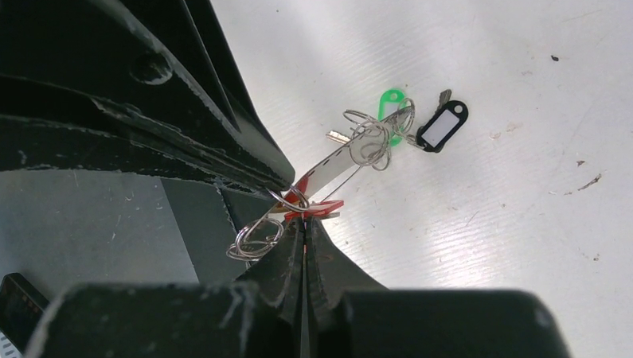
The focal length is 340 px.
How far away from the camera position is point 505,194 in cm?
27.3

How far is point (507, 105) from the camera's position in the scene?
10.65 inches

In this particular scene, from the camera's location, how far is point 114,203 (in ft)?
1.31

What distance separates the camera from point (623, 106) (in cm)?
24.8

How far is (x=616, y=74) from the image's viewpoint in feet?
0.82

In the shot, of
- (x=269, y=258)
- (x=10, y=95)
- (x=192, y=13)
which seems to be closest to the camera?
(x=10, y=95)

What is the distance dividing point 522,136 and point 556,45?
0.07 metres

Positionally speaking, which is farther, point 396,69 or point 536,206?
point 396,69

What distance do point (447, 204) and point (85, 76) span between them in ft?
0.90

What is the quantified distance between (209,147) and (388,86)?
0.23 metres

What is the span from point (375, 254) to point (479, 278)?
86 mm

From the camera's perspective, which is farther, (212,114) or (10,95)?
(212,114)

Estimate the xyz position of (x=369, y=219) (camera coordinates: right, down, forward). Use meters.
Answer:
(0.047, 0.036, 0.307)

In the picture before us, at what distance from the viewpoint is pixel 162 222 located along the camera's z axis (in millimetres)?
378

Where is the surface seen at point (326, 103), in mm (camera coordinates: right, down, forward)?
(9, -69, 315)

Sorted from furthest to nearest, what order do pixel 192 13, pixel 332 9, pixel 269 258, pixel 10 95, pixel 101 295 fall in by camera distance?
1. pixel 332 9
2. pixel 192 13
3. pixel 269 258
4. pixel 10 95
5. pixel 101 295

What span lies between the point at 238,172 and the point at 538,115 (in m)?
0.25

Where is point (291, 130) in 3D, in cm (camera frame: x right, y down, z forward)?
(-2.4, -4.6, 32.6)

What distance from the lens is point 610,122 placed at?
25.1 centimetres

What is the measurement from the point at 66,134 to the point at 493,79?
28.6 cm

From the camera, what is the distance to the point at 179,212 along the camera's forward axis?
37.0cm

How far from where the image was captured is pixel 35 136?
0.231ft

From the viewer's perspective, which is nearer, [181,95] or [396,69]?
[181,95]
